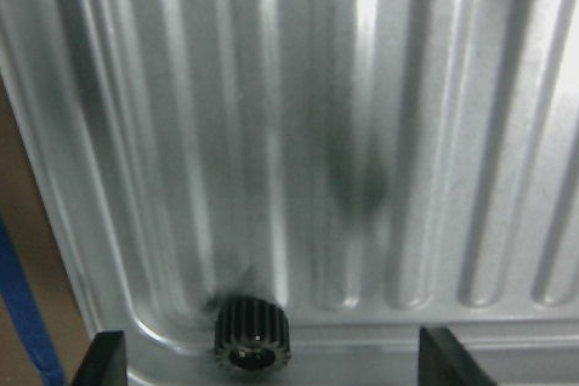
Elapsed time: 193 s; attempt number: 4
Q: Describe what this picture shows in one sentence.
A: A small black gear-like part sits in the corner of a ridged, silvery metal tray, with dark gripper fingers visible at the bottom edge.
Q: Vertically, in the gripper's view, how far is the metal tray seen at (323, 97) from the jaws' center line?
A: Up 7.2 cm
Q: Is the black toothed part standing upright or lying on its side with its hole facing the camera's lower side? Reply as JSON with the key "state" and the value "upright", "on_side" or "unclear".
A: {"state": "on_side"}
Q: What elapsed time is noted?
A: 193 seconds
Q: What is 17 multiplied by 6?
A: 17 multiplied by 6 is 102.
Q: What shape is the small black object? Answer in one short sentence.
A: It is a short cylinder with teeth around its outside.
